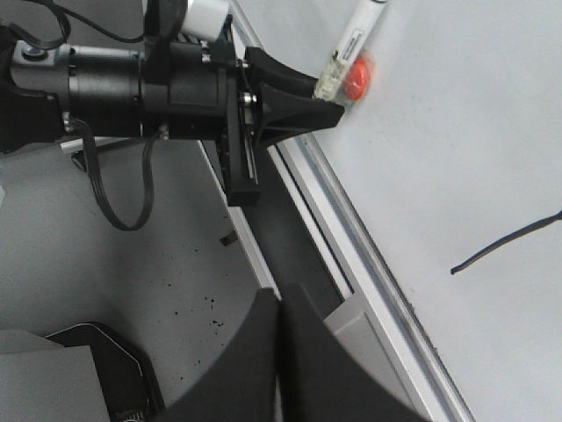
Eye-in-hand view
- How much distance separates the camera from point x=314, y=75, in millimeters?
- I'd estimate 358mm.
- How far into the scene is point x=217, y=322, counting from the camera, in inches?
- It's roughly 45.1in from the lens.
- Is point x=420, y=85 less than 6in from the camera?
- No.
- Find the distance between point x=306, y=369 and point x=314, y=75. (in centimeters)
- I get 31.5cm.
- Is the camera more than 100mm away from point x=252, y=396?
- No.
